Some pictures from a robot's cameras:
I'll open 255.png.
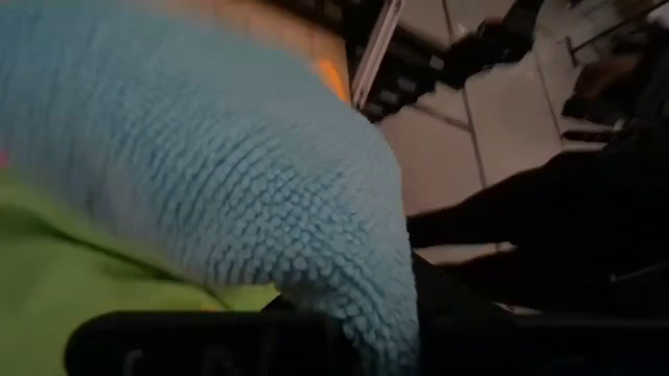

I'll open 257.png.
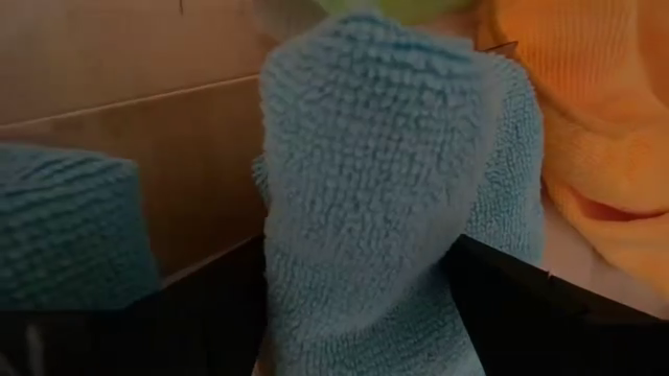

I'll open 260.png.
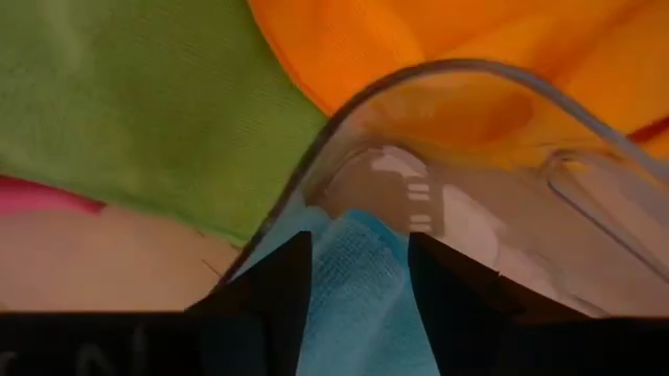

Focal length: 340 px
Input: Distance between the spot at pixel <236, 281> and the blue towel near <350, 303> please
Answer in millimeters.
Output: 66 millimetres
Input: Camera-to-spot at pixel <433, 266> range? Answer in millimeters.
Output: 88 millimetres
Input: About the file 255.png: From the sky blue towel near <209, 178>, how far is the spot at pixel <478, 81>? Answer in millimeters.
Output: 2883 millimetres
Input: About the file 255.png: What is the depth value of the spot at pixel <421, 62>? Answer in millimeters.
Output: 581 millimetres
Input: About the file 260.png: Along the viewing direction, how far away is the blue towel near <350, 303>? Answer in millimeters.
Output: 126 millimetres
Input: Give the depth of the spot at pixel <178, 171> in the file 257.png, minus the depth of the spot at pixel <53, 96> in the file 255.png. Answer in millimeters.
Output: 24 millimetres
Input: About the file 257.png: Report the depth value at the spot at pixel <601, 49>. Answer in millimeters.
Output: 118 millimetres
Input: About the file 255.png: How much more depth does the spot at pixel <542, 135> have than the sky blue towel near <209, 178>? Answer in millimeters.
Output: 2928 millimetres
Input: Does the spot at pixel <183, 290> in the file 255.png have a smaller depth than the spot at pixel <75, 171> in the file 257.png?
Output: no
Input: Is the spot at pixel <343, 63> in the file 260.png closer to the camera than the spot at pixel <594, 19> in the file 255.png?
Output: yes
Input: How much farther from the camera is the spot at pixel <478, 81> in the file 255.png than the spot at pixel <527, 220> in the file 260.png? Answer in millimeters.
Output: 2419 millimetres
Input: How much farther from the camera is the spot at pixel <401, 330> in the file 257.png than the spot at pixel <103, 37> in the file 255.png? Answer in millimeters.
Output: 23 millimetres
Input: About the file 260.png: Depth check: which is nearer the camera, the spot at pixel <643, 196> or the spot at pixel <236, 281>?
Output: the spot at pixel <236, 281>
